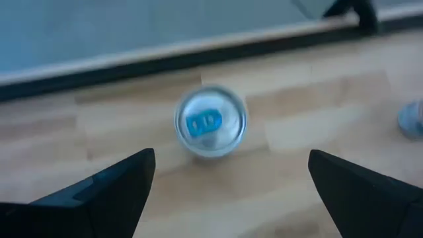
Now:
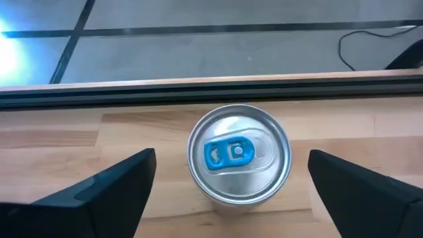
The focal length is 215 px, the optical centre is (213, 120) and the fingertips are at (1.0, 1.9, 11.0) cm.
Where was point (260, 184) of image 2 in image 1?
[228, 139]
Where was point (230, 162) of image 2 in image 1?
[206, 129]
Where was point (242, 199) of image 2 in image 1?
[218, 151]
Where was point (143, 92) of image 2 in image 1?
[108, 71]
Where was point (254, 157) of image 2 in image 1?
[222, 122]
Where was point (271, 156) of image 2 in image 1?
[233, 119]
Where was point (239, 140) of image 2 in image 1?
[210, 113]
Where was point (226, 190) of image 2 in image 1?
[206, 147]
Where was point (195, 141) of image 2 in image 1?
[179, 120]
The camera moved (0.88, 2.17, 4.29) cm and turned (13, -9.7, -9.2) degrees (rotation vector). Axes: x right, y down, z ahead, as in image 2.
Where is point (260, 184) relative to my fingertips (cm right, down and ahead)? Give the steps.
Match in image 1: (228, 139)
Lens distortion: small
With the camera's turn undone = (228, 139) rotated by (-13, 9.7, 9.2) degrees = (259, 197)
Disparity in y = 197 - 184 = 13 px
Pixels from centre = 197 - 120 = 77 px
Depth = (focal length * move down - pixels from centre * move ahead) / disparity = (215 * 2.17 - 77 * 4.29) / 13 = (466.55 - 330.33) / 13 = 136.22 / 13 = 10.5 cm
Right of the camera = (x - centre x) * depth / focal length = (260 - 213) * 10.5 / 215 = 2.3 cm
Down from the camera = (y - centre y) * depth / focal length = (184 - 120) * 10.5 / 215 = 3.1 cm
Offset = (right, down, depth) - fingertips = (2.3, 3.1, 10.5) - (1.0, 1.9, 11.0) = (1.3, 1.2, -0.5) cm
Would the fingertips close on that exact spot? yes
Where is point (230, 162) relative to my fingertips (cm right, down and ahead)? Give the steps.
Match in image 1: (206, 129)
Lens distortion: small
With the camera's turn undone = (206, 129) rotated by (-13, 9.7, 9.2) degrees = (238, 181)
Disparity in y = 181 - 162 = 19 px
Pixels from centre = 181 - 120 = 61 px
Depth = (focal length * move down - pixels from centre * move ahead) / disparity = (215 * 2.17 - 61 * 4.29) / 19 = (466.55 - 261.69) / 19 = 204.86 / 19 = 10.8 cm
Right of the camera = (x - centre x) * depth / focal length = (230 - 213) * 10.8 / 215 = 0.9 cm
Down from the camera = (y - centre y) * depth / focal length = (162 - 120) * 10.8 / 215 = 2.1 cm
Offset = (right, down, depth) - fingertips = (0.9, 2.1, 10.8) - (1.0, 1.9, 11.0) = (-0.1, 0.2, -0.2) cm
Would the fingertips close on that exact spot? yes
